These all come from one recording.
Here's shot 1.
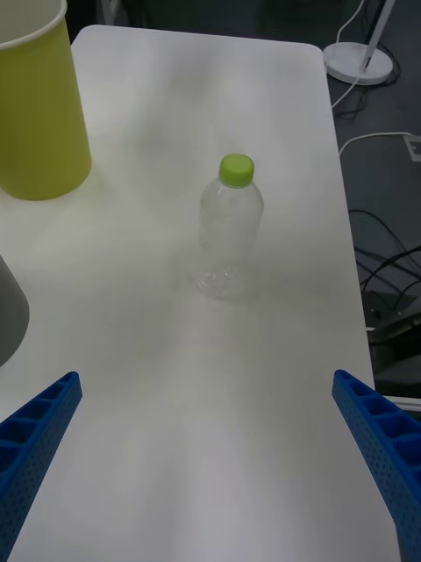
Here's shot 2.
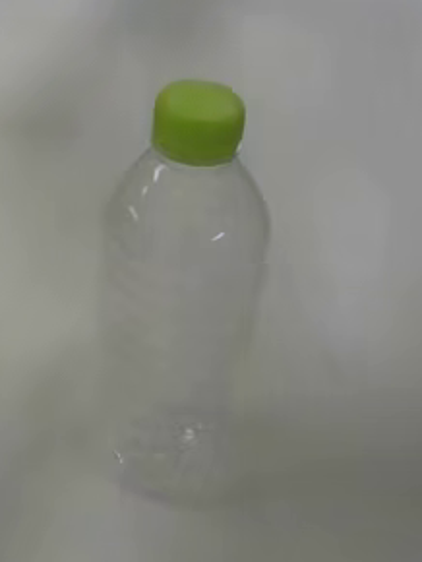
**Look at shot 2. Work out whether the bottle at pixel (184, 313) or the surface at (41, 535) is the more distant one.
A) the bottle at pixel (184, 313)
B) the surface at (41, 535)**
B

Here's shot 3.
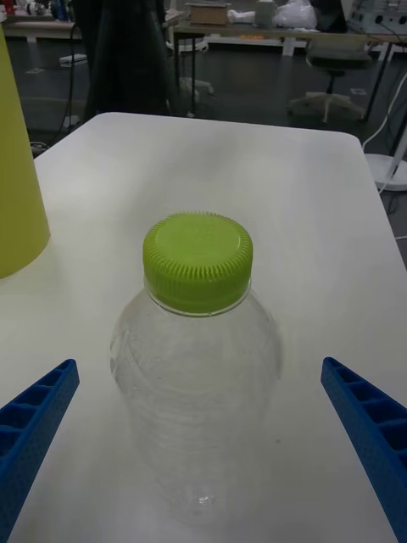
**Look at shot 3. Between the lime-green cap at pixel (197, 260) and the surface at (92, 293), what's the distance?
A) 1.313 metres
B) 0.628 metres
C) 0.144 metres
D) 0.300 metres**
D

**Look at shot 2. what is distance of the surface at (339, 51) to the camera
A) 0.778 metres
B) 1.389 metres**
A

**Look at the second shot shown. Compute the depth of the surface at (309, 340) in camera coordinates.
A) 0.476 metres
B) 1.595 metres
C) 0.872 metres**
A

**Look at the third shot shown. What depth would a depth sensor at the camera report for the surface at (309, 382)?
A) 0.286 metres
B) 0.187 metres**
A

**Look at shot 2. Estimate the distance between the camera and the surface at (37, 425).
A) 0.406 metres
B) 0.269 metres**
A

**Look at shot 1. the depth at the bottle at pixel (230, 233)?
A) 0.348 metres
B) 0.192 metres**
A

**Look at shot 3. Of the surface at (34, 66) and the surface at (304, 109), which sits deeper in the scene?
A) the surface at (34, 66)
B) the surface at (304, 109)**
A

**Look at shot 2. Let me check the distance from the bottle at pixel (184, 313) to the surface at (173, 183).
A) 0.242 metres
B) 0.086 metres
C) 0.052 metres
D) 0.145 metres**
C

